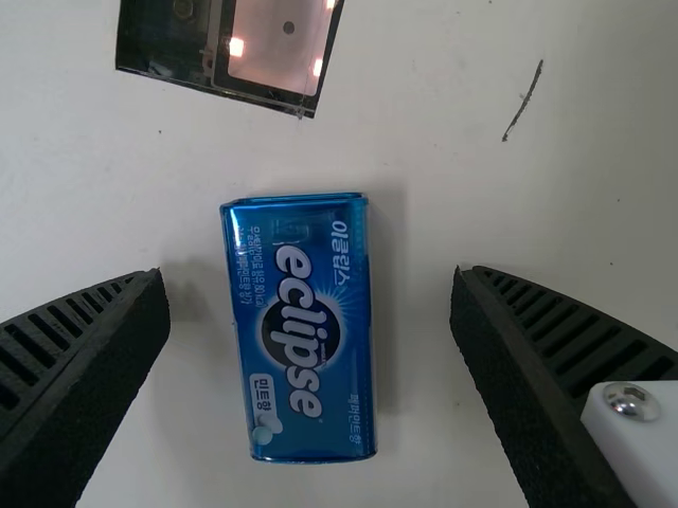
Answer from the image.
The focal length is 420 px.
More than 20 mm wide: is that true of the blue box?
yes
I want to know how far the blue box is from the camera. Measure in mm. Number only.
106
